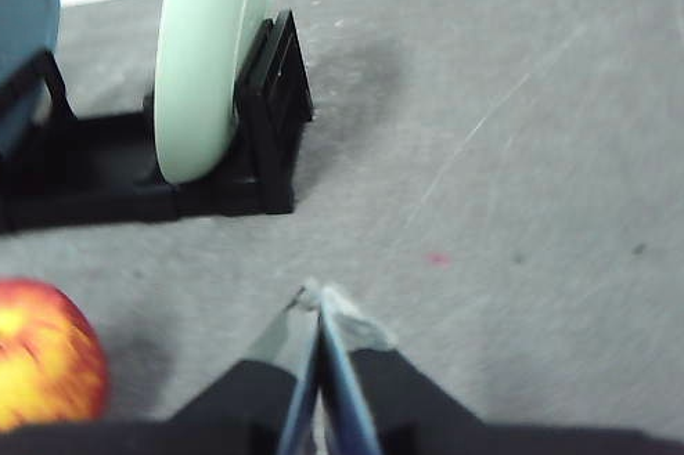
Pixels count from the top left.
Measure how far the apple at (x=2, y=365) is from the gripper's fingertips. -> 13.9 centimetres from the fingertips.
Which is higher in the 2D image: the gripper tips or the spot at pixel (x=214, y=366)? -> In the 2D image, the gripper tips appear higher than the spot at pixel (x=214, y=366).
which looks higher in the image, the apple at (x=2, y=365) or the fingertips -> In the image, the fingertips appear higher than the apple at (x=2, y=365).
